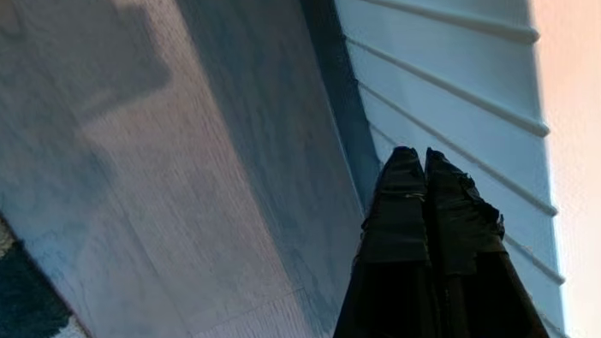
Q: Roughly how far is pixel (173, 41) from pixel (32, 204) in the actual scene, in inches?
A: about 7 in
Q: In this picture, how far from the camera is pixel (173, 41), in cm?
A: about 50 cm
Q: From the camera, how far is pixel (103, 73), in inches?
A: about 19 in
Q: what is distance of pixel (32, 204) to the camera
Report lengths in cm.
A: about 51 cm
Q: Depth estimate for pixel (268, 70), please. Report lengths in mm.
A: about 522 mm
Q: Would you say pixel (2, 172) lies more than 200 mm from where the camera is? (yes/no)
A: yes
